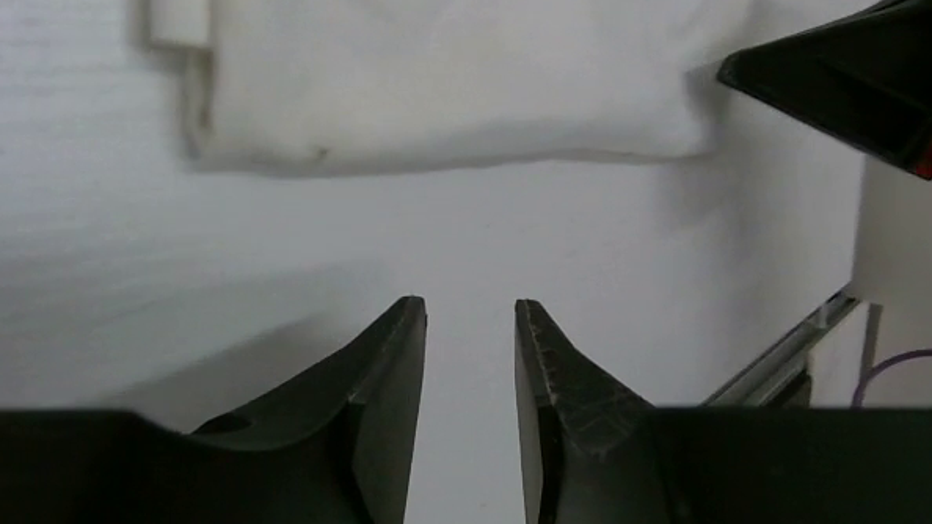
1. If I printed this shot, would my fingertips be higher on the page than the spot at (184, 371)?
Yes.
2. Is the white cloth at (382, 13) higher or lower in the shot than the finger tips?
Higher.
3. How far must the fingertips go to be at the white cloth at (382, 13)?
0.093 m.
